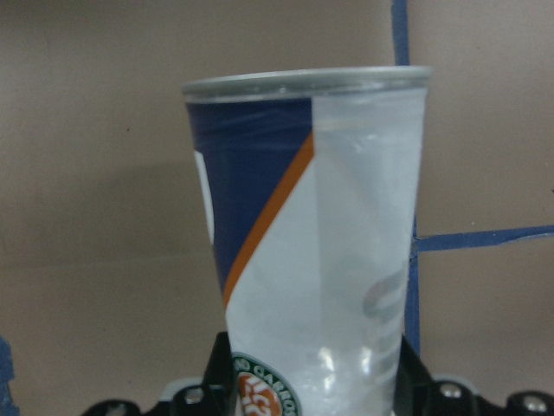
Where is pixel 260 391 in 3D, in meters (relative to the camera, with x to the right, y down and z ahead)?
(-0.007, 0.062, 0.134)

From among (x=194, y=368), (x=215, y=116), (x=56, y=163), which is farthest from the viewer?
(x=194, y=368)

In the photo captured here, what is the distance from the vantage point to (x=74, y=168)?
21.4 cm

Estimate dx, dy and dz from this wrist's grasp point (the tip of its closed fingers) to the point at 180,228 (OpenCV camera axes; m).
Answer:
(-0.068, -0.047, 0.067)

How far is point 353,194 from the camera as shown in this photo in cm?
13.4

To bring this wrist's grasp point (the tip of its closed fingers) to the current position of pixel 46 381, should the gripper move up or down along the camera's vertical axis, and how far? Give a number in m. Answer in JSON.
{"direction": "down", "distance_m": 0.038}

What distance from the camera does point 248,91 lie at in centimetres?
12.3

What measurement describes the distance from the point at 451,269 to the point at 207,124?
198 mm

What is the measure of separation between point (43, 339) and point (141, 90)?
14.6cm

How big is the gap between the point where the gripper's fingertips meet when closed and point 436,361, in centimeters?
14.3

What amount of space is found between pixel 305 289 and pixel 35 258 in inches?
6.46

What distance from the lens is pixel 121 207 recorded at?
0.722 feet

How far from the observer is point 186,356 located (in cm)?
23.3

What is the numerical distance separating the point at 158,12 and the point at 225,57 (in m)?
0.042

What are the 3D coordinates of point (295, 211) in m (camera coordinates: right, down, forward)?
(0.004, 0.002, 0.124)

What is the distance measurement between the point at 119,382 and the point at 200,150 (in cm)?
16.5

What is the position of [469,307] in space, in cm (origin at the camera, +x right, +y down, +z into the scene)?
(12.3, 6.7, 26.3)

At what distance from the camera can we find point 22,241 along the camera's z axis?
21.3 cm

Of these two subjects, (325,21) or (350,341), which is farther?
(325,21)

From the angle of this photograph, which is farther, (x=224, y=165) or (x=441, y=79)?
(x=441, y=79)

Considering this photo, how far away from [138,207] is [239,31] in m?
0.113

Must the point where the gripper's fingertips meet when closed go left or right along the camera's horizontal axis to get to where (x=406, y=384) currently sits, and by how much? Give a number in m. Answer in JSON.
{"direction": "right", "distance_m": 0.029}

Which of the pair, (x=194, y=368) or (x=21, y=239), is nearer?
(x=21, y=239)

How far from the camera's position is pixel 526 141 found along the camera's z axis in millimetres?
259

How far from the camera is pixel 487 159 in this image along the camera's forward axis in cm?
25.6

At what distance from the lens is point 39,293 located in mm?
216

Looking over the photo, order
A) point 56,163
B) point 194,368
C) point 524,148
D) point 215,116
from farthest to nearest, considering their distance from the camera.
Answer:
point 524,148 > point 194,368 > point 56,163 > point 215,116
